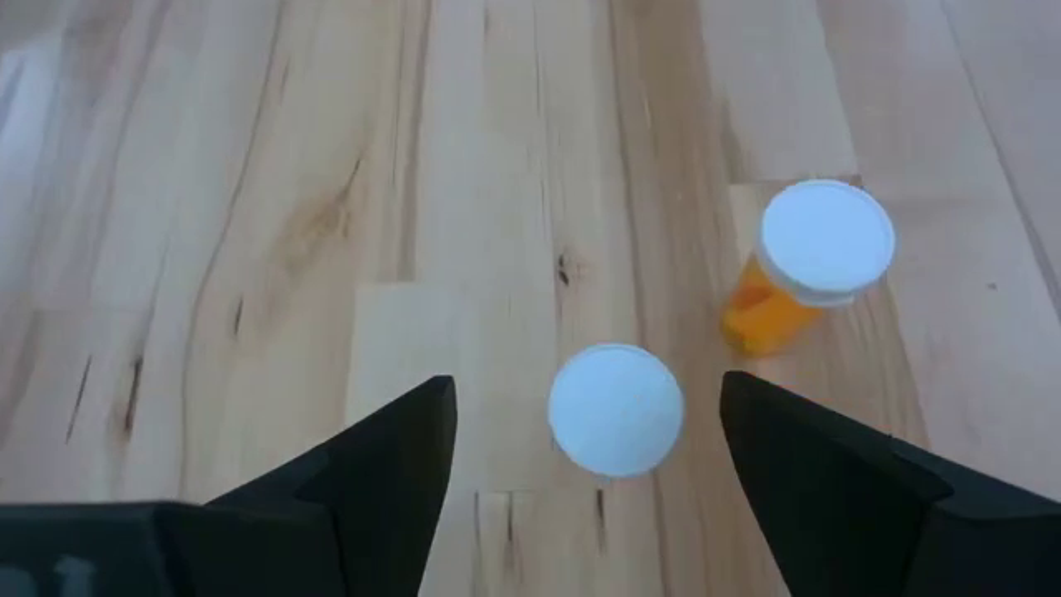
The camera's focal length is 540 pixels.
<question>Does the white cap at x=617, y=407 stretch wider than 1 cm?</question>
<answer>Yes</answer>
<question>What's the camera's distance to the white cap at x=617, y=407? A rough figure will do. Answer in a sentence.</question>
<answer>From where the picture was taken, the white cap at x=617, y=407 is about 10 cm away.</answer>
